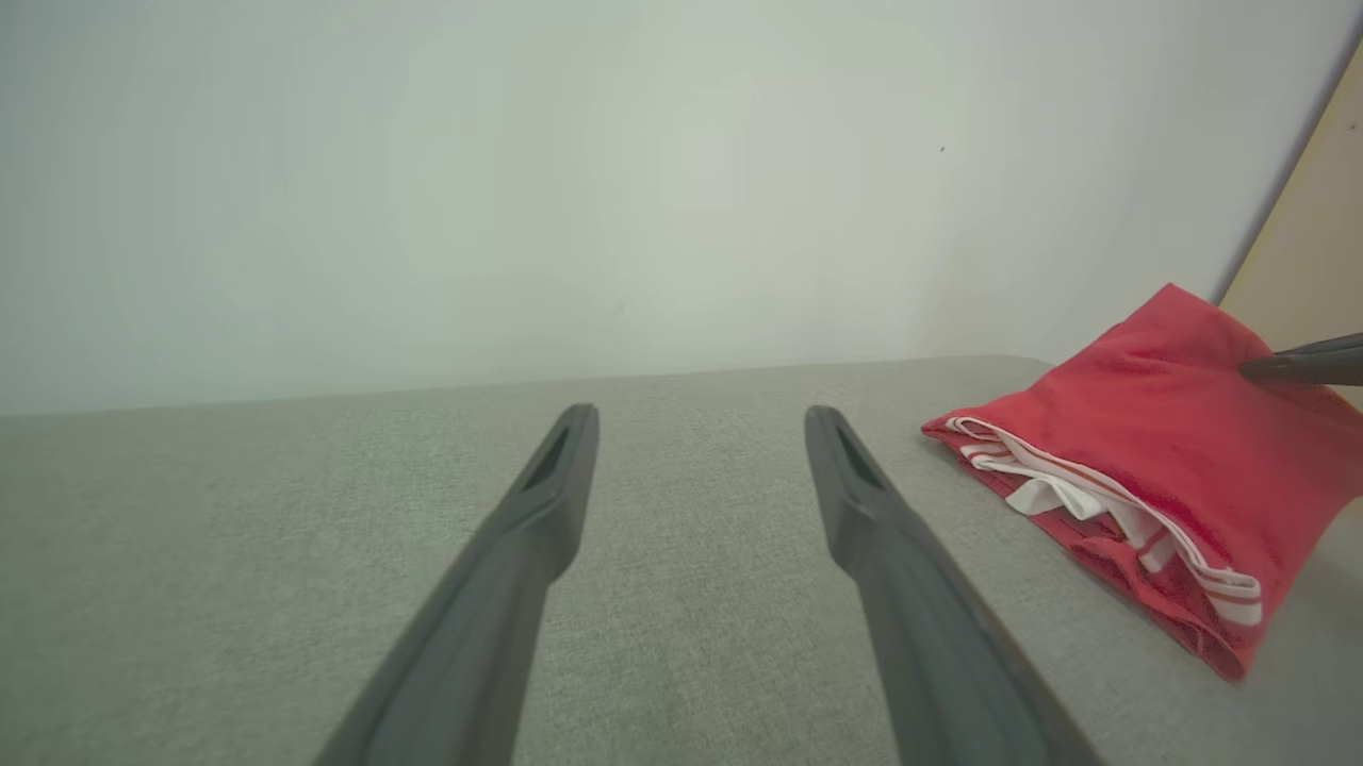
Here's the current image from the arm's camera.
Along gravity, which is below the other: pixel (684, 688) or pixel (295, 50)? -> Pixel (684, 688)
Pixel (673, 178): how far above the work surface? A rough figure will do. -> 5 inches
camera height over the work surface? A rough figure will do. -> 6 inches
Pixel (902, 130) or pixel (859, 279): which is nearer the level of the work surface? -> Pixel (859, 279)
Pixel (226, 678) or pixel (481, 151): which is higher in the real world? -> Pixel (481, 151)
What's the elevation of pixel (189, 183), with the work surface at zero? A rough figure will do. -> 3 inches
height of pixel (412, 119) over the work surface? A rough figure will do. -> 6 inches
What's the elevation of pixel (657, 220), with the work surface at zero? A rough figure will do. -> 3 inches
